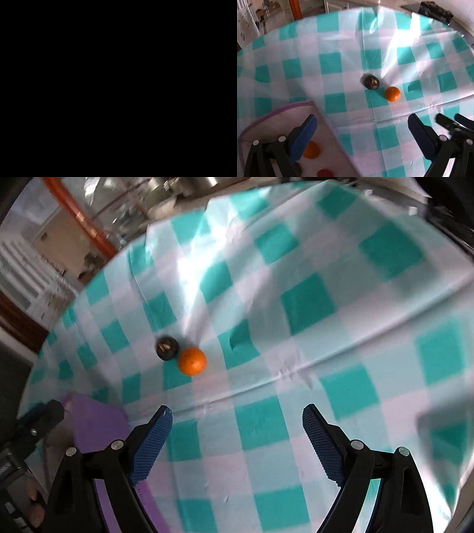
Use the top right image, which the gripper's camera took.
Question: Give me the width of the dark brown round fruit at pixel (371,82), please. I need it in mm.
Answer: 43mm

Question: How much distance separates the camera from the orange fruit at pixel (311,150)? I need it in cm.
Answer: 18.8cm

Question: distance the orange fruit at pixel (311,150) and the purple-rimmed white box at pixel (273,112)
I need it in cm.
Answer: 11.2cm

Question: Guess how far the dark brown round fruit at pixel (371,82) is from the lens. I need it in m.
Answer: 0.298m

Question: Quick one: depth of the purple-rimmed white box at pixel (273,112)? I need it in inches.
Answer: 5.9in

